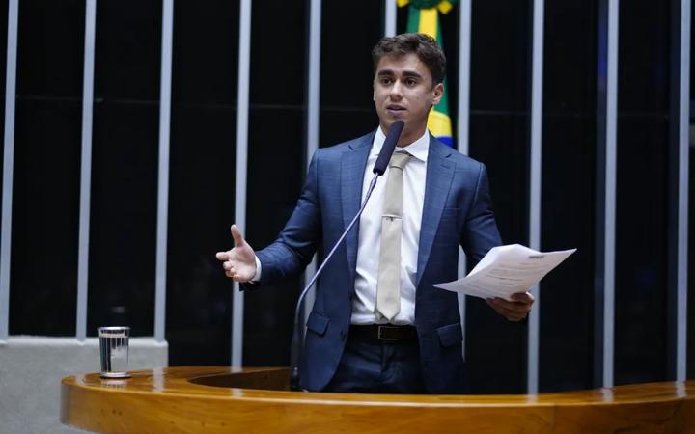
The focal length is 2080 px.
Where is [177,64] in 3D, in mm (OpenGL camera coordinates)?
(-764, 687, -9328)

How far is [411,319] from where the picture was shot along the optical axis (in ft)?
16.7

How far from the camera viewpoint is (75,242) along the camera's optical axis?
9.11 meters

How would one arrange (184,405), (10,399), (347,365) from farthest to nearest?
(10,399) → (347,365) → (184,405)

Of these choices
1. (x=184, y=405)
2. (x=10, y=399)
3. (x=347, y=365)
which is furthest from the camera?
(x=10, y=399)

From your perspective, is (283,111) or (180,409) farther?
(283,111)

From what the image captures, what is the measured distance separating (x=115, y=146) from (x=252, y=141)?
63 cm

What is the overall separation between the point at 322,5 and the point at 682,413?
18.3ft

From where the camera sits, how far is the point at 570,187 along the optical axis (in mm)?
9656

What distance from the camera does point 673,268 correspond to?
9.41 meters

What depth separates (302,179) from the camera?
30.4 feet

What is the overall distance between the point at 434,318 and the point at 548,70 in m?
4.71

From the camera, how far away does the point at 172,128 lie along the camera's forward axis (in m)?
9.30

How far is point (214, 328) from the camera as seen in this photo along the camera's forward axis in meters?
9.33

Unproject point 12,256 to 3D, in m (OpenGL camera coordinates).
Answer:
(-1.46, -0.17, -9.04)

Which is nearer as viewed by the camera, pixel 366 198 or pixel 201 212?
pixel 366 198

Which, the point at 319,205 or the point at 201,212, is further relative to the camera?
the point at 201,212

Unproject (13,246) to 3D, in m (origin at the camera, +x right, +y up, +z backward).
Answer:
(-1.45, -0.13, -9.04)

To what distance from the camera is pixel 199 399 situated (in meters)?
3.90

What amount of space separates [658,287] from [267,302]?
184 cm

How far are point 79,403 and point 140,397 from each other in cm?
38

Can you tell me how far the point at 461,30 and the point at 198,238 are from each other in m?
1.50

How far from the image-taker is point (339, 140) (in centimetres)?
945
